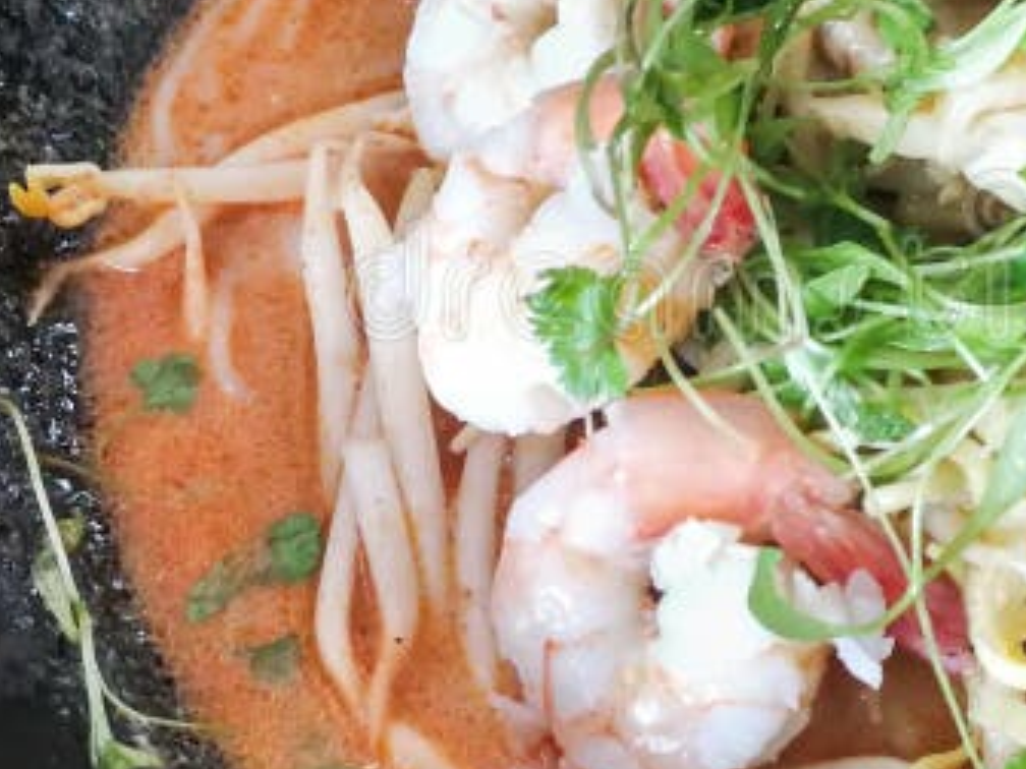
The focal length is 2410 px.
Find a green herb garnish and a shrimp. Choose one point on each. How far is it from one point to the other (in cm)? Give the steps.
Green herb garnish: pixel (932, 300), depth: about 21.9 cm
Shrimp: pixel (697, 581), depth: about 21.1 cm
Difference in the image plane: about 3.2 cm
Depth difference = 21.9 - 21.1 = 0.8 cm
Straight-line distance = sqrt(difference in the image plane^2 + depth difference^2) = sqrt(3.2^2 + 0.8^2) = 3.3 cm
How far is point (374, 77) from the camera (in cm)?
26.6
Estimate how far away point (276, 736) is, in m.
0.222
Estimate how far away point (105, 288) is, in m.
0.245
